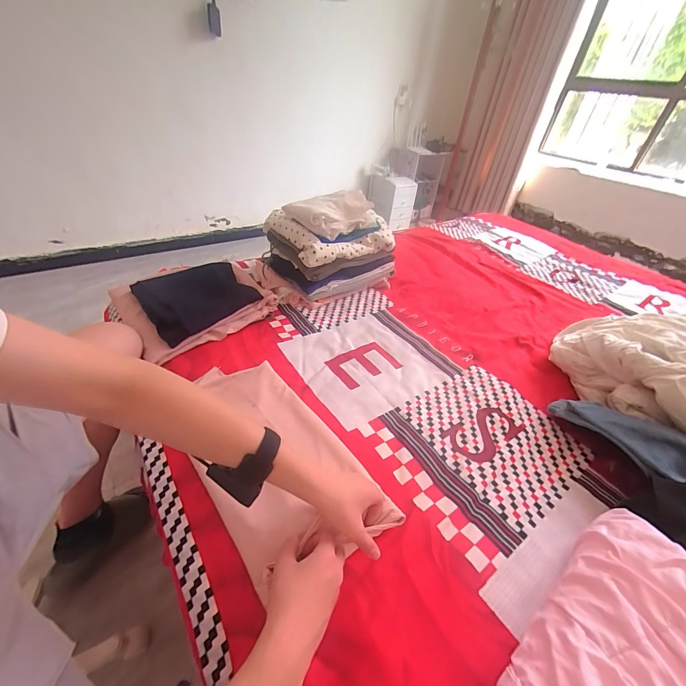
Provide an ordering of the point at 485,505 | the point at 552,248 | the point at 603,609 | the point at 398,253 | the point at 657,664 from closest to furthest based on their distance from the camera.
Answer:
the point at 657,664 < the point at 603,609 < the point at 485,505 < the point at 398,253 < the point at 552,248

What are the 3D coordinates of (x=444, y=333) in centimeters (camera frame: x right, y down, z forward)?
(28.5, -2.6, 88.9)

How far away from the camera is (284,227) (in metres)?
0.914

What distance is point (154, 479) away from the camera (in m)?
0.544

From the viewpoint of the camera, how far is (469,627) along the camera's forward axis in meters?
0.392

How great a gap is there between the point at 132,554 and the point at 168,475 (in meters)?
0.501

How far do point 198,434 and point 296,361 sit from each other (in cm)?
41.9

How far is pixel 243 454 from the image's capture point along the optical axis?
1.156 feet

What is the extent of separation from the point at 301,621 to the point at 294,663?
3.0cm

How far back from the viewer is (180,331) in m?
0.725

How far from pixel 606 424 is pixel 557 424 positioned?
9.5 cm

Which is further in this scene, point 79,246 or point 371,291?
point 79,246

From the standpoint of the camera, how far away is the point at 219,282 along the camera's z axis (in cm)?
84.7

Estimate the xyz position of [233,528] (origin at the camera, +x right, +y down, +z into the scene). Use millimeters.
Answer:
(-162, 274, 468)

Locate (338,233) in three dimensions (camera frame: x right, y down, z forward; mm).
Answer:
(-14, -307, 889)

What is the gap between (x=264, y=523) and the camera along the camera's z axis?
457 mm

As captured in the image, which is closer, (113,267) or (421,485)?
(421,485)

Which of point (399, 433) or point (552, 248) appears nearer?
point (399, 433)

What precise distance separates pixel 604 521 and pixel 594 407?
0.255 metres

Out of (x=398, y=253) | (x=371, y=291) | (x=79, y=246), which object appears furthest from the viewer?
(x=79, y=246)

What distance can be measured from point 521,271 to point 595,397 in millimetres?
701

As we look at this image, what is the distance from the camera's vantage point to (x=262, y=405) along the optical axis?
0.634 metres

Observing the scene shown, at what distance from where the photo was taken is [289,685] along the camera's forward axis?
27.8 cm
